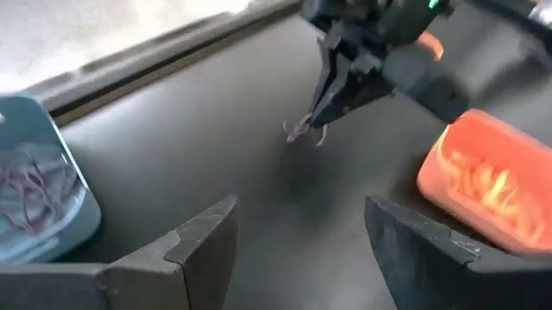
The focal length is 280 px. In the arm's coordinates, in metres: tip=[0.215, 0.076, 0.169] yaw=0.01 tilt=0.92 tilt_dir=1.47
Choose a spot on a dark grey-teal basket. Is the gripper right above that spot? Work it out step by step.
Dark grey-teal basket: at (39, 198)
Spot straight below the gripper: (263, 278)
Offset right in the image ≈ -0.211 m
Offset up in the image ≈ 0.062 m
Image right, in the arm's axes = (cos(yaw), sin(yaw)) = (cos(0.01), sin(0.01)) = (1.000, 0.010)
Image up, in the arm's axes = (-sin(yaw), cos(yaw)) = (-0.010, 1.000)
Move = offset right × image right + offset up × image up = -0.211 × (1.000, 0.010) + 0.062 × (-0.010, 1.000) = (-0.212, 0.060) m
Target = tip + move = (0.215, 0.076) + (-0.212, 0.060) = (0.003, 0.136) m
Length of the move = √((-0.212)² + 0.060²) = 0.220 m
Lined up (within 0.02 m)? 0.220 ≥ 0.02, so no
